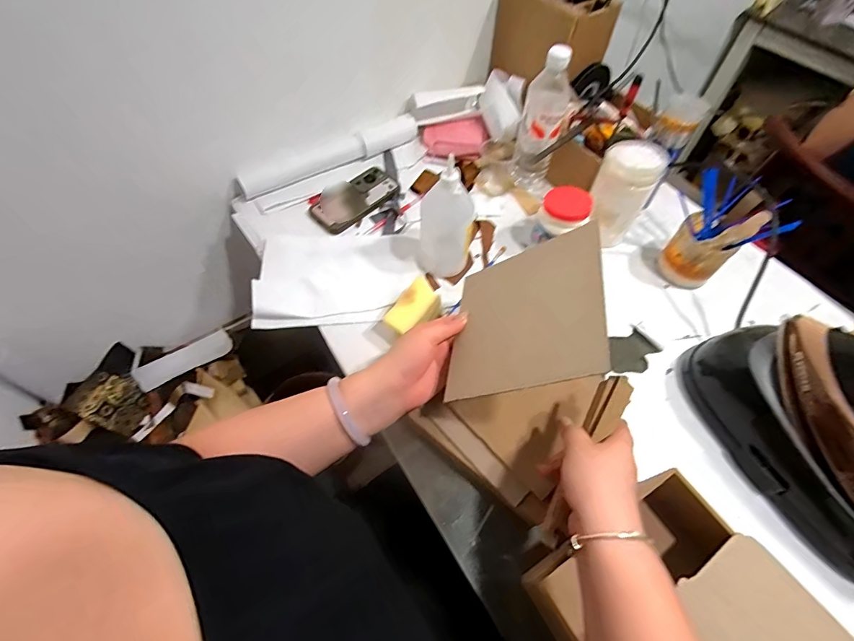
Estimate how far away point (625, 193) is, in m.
0.601
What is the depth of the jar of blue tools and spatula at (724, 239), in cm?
60.5
